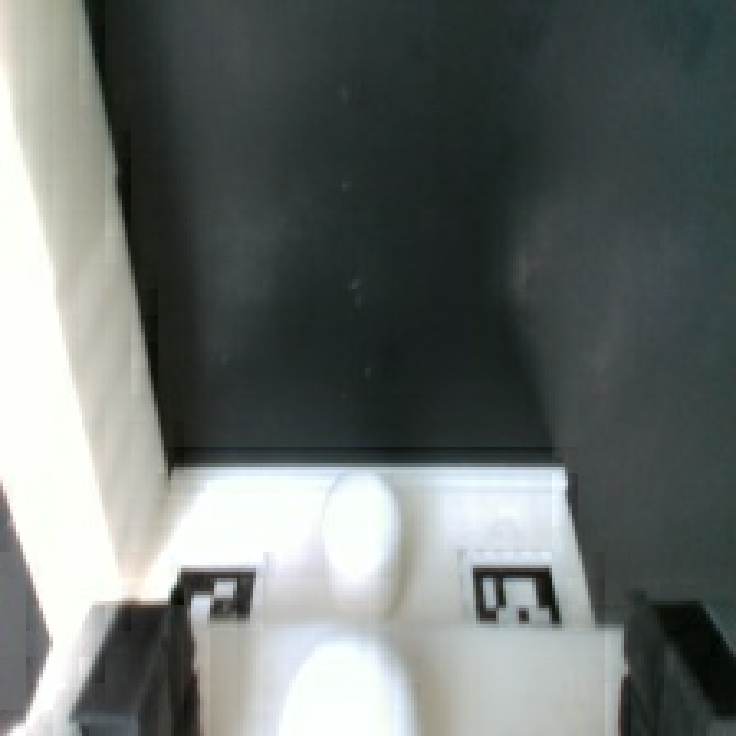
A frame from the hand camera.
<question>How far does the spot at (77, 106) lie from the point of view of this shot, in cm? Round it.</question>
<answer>11 centimetres.</answer>
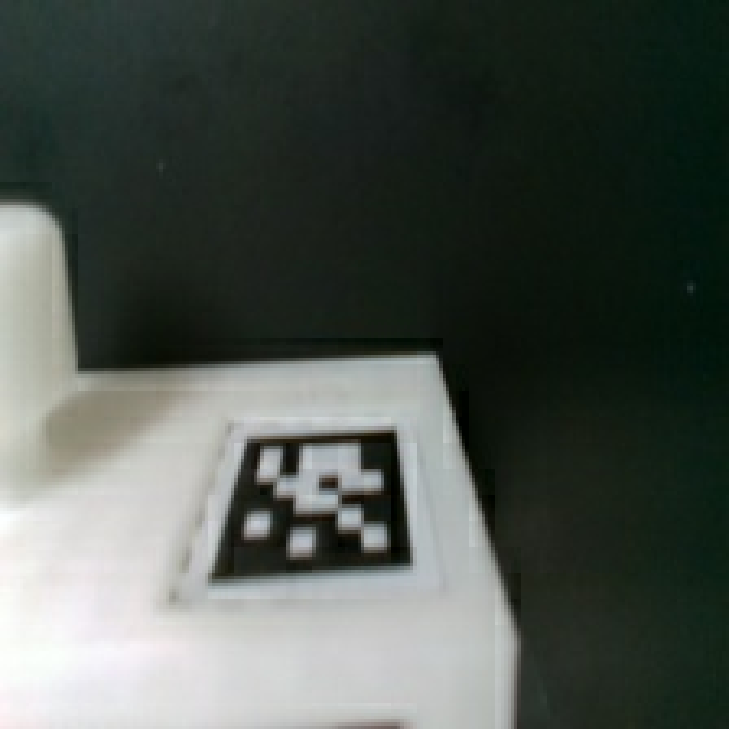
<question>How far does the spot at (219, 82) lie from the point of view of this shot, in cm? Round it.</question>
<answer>8 centimetres.</answer>
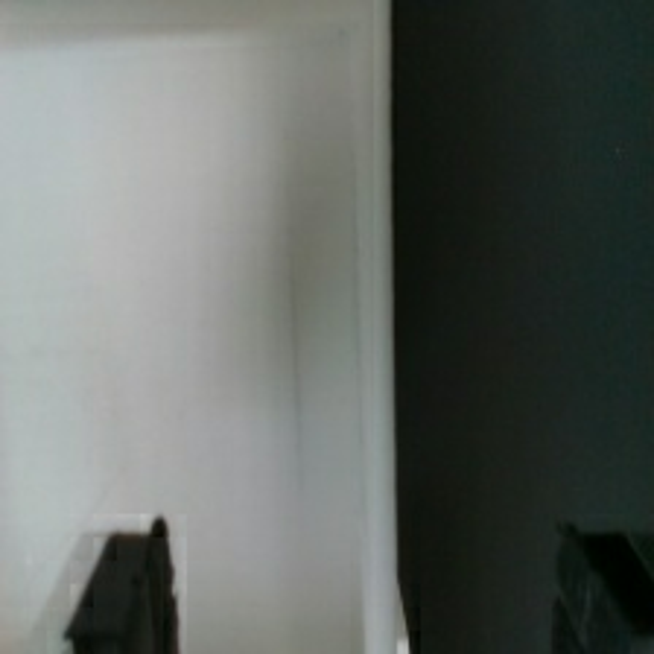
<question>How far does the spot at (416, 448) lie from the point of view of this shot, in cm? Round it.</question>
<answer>21 centimetres.</answer>
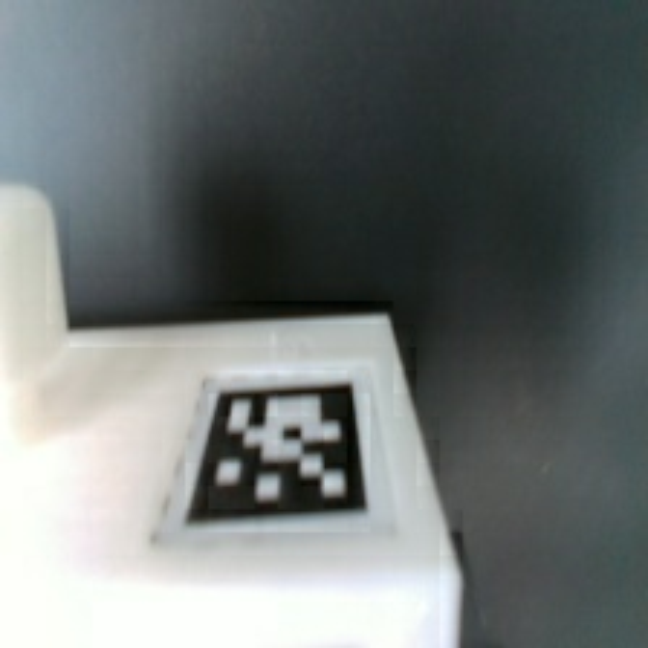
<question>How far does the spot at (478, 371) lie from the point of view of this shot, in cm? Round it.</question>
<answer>10 centimetres.</answer>
